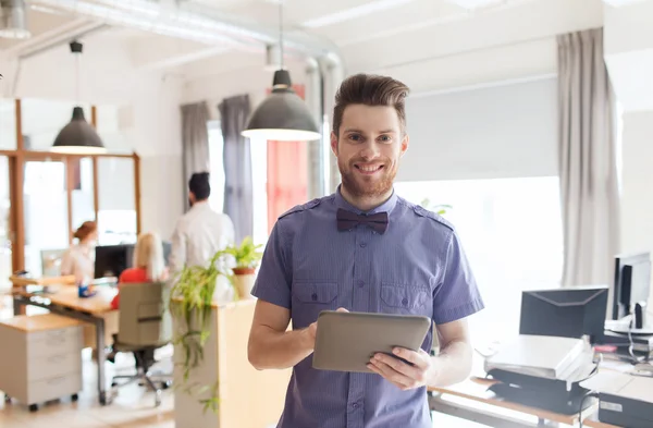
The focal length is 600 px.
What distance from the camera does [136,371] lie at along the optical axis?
18.0 ft

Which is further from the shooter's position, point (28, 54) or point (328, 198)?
point (28, 54)

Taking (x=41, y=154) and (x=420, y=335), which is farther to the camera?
(x=41, y=154)

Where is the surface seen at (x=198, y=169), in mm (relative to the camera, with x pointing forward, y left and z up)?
(8062, 1718, 599)

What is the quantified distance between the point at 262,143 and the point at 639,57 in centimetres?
446

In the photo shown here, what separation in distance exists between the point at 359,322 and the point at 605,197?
13.4ft

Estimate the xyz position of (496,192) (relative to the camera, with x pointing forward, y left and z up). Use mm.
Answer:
(5793, -1644, 210)

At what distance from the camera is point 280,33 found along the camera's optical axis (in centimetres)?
540

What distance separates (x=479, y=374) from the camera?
2.71 meters

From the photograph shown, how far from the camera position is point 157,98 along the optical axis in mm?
8164

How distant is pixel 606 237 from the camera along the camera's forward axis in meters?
4.73

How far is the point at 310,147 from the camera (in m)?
6.37

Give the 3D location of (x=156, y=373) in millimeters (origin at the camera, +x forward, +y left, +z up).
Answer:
(5391, 1530, -1427)

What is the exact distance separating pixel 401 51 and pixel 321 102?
99cm

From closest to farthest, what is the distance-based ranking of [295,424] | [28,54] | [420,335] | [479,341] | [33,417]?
1. [420,335]
2. [295,424]
3. [479,341]
4. [33,417]
5. [28,54]

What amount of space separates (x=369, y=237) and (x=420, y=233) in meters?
0.14

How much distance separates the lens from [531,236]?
220 inches

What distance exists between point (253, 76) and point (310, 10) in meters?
1.85

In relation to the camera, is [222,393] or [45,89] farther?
[45,89]

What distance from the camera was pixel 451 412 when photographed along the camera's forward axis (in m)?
2.74

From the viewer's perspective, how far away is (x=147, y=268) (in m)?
4.75

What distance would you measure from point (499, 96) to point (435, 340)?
283cm

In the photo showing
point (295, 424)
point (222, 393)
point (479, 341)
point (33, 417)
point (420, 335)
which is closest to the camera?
point (420, 335)
